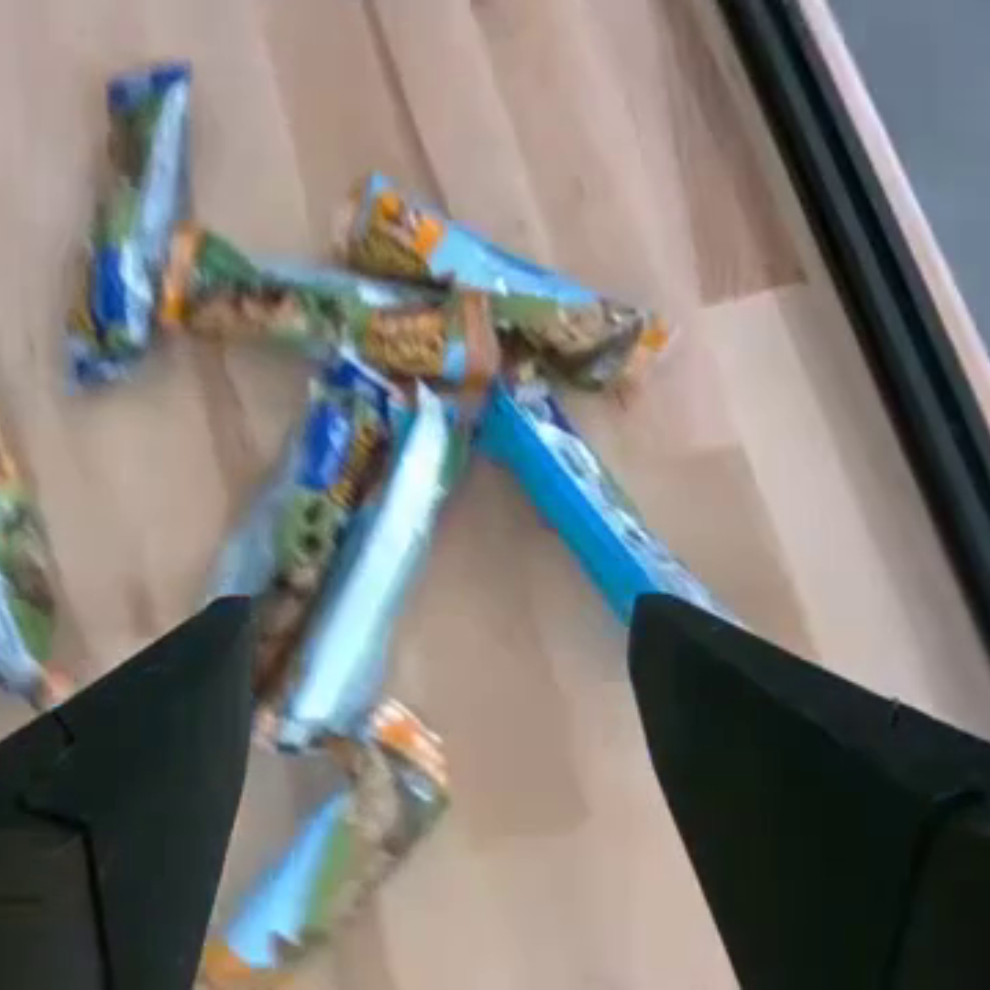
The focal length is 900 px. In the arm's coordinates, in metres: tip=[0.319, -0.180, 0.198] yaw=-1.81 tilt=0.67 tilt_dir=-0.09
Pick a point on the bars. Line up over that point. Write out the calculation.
Bars: at (369, 468)
Spot straight below the gripper: (478, 720)
Gap right in the picture ≈ -0.035 m
Gap up in the picture ≈ 0.083 m
Picture right, in the arm's axes = (cos(yaw), sin(yaw)) = (cos(-1.81), sin(-1.81)) = (-0.237, -0.972)
Picture up, in the arm's axes = (-sin(yaw), cos(yaw)) = (0.972, -0.237)
Move = gap right · picture right + gap up · picture up = -0.035 · (-0.237, -0.972) + 0.083 · (0.972, -0.237) = (0.089, 0.014) m
Goal = tip + move = (0.319, -0.180) + (0.089, 0.014) = (0.408, -0.166) m
Distance to move = √(0.089² + 0.014²) = 0.090 m
Already lined up (within 0.02 m)? 0.090 ≥ 0.02, so no
